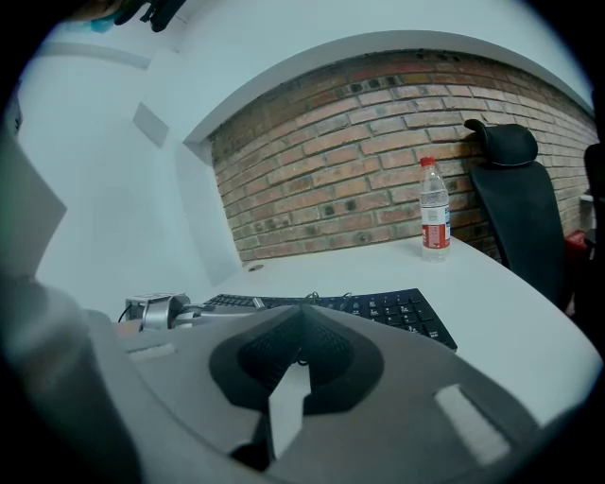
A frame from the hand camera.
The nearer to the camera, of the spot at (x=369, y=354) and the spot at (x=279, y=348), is the spot at (x=369, y=354).
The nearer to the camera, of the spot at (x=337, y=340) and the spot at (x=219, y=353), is the spot at (x=219, y=353).
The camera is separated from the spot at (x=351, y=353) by 56 mm.
